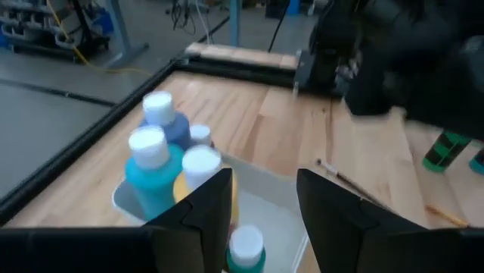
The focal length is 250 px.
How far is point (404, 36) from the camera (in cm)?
14.5
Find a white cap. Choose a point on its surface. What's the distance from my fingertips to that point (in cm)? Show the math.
Where the fingertips would meet: at (266, 181), depth ≈ 11.0 cm
White cap: at (148, 145), depth ≈ 18.1 cm
Ahead = object depth - fingertip depth = 18.1 - 11.0 = 7.1 cm
Right of the fingertips ≈ -8.1 cm
Down from the fingertips ≈ -1.4 cm
Distance = √(ahead² + right² + down²) = √(7.1² + (-8.1)² + (-1.4)²) = 10.9 cm
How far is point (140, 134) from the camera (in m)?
0.186
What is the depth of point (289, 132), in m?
0.451
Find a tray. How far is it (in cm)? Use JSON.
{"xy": [268, 196], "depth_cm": 32.8}
